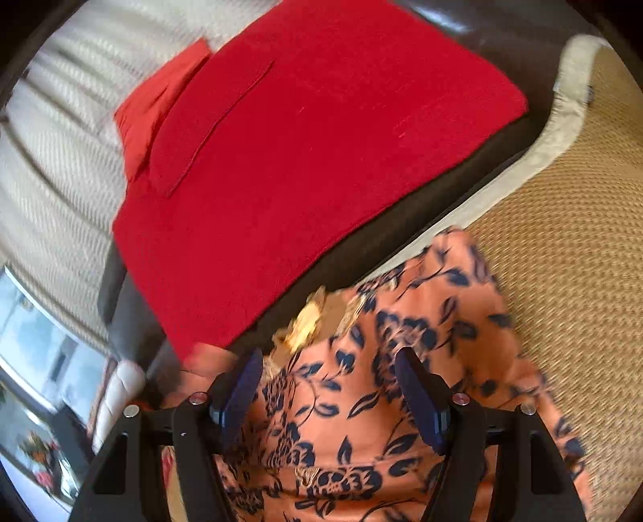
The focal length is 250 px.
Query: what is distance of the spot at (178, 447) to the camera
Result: The spot at (178, 447) has a depth from the camera of 4.9 centimeters.
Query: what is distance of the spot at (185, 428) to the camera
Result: The spot at (185, 428) has a depth from the camera of 5.8 centimeters.
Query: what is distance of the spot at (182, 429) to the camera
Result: The spot at (182, 429) has a depth from the camera of 5.7 centimeters.
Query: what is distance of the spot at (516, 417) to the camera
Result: The spot at (516, 417) has a depth from the camera of 6.1 centimeters.
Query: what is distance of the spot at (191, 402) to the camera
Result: The spot at (191, 402) has a depth from the camera of 7.0 centimeters.
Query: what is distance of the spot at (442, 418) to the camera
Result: The spot at (442, 418) has a depth from the camera of 6.6 centimeters.
